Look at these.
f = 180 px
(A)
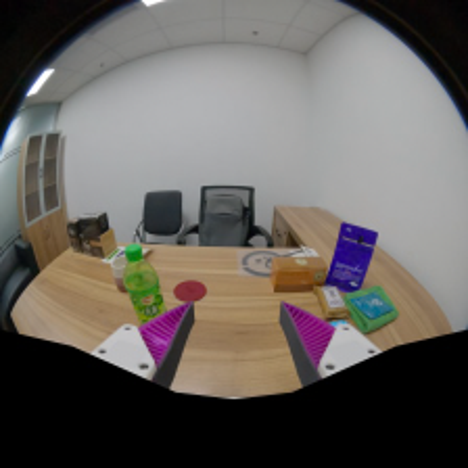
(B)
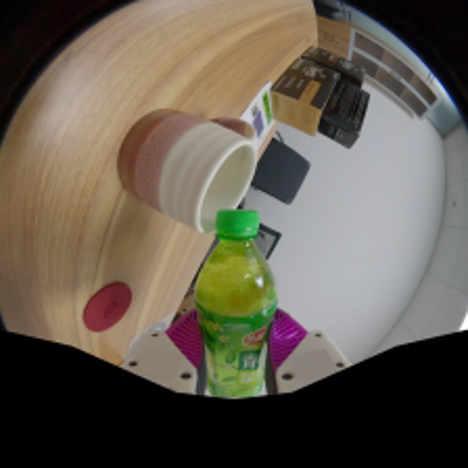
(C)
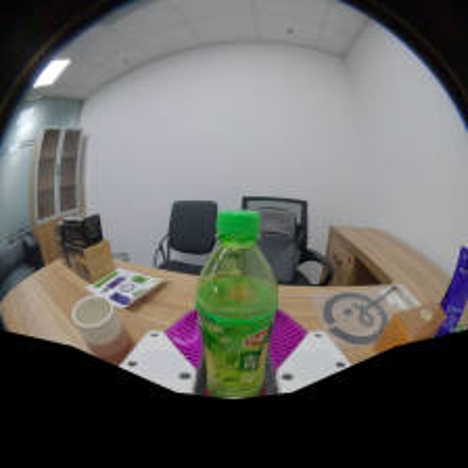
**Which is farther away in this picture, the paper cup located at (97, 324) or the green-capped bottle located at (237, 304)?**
the paper cup

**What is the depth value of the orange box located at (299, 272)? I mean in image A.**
44.6 centimetres

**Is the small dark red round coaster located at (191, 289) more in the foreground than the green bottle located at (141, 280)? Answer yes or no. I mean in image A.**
no

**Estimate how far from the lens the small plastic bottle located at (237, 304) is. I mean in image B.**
9.1 centimetres

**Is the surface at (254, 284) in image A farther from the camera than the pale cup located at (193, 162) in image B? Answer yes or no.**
yes

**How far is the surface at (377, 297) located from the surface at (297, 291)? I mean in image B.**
82.2 centimetres

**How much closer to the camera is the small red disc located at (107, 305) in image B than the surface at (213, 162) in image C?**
122.3 centimetres

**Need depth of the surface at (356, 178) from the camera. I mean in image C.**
122.5 centimetres

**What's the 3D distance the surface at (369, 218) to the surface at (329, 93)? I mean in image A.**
111.6 centimetres

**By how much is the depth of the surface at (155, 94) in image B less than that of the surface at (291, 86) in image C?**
101.5 centimetres

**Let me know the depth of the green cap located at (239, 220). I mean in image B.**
9.8 centimetres

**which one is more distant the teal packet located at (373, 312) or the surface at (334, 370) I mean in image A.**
the teal packet located at (373, 312)

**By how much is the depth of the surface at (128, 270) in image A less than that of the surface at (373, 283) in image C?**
39.2 centimetres

